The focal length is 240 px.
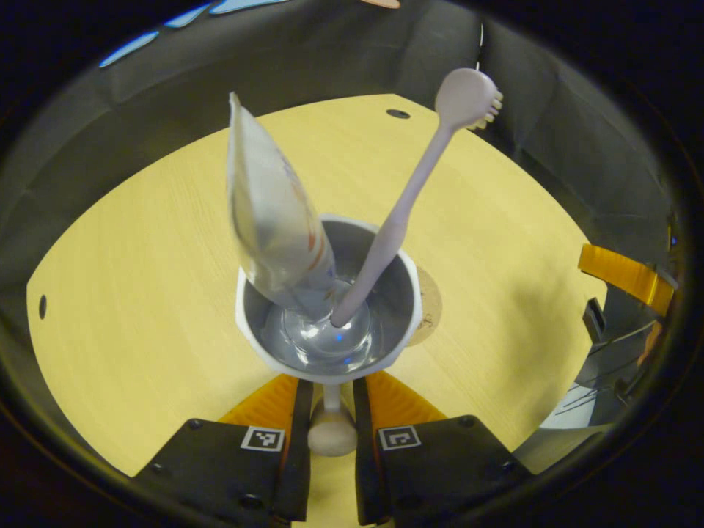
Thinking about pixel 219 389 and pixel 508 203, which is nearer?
pixel 219 389

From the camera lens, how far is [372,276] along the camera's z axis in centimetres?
10.4

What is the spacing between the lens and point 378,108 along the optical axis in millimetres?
444

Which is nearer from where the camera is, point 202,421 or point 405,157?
point 202,421

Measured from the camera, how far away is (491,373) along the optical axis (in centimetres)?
20.8

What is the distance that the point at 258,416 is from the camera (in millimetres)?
74

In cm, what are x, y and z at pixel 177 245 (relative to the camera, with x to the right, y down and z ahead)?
(-21.6, -2.8, 23.1)

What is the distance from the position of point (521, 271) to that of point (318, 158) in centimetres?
36.0

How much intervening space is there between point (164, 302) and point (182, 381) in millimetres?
103

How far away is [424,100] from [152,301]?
90.5cm

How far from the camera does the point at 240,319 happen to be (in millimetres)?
79

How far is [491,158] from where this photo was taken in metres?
0.407

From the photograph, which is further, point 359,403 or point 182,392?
point 182,392

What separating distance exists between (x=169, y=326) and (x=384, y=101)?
70.5 cm

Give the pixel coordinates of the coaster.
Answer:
[425,307]

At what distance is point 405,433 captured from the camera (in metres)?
0.063

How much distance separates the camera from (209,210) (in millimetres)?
260

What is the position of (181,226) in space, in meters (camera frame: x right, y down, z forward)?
(-0.224, -0.058, 0.244)

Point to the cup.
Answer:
(325, 345)
